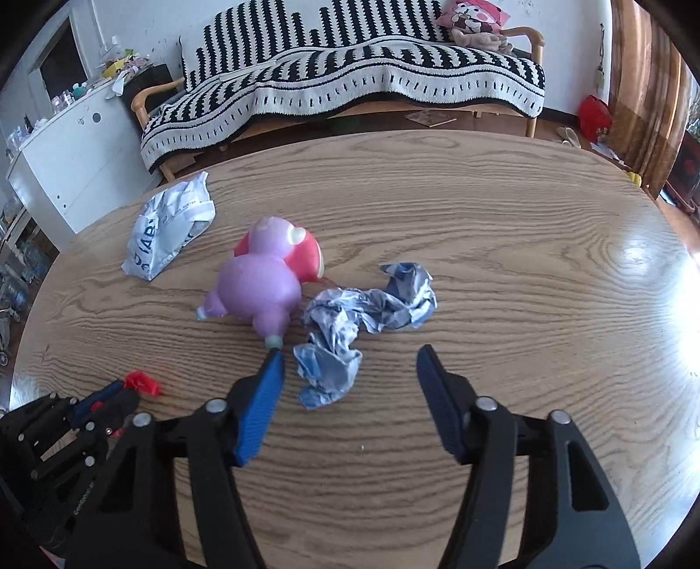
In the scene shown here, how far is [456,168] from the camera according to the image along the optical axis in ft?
0.72

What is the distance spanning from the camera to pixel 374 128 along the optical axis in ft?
4.01

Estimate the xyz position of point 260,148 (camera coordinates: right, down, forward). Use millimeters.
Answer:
(-498, -764, 1279)

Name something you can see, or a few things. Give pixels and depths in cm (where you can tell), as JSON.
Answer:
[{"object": "crumpled blue-and-white wrapper", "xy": [372, 310], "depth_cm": 12.5}, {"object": "red scrap", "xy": [142, 381], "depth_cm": 12.9}, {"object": "white cabinet", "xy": [74, 166]}]

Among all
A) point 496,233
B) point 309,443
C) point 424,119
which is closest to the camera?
point 309,443

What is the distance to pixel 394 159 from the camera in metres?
0.24

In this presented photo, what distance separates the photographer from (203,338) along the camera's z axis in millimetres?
158

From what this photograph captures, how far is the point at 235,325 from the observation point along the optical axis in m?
0.16

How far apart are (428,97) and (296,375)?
0.92 m

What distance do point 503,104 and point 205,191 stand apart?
3.233 feet

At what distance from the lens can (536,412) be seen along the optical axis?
103mm

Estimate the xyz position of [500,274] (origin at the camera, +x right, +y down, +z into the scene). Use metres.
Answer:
(0.095, -0.008, 0.153)

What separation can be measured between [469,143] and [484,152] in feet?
0.08

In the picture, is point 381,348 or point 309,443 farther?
point 381,348

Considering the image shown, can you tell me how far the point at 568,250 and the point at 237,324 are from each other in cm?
24.4

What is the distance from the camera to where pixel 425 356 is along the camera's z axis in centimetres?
10.3

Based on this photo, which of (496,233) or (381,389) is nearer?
(381,389)

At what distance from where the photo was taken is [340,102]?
72.5cm
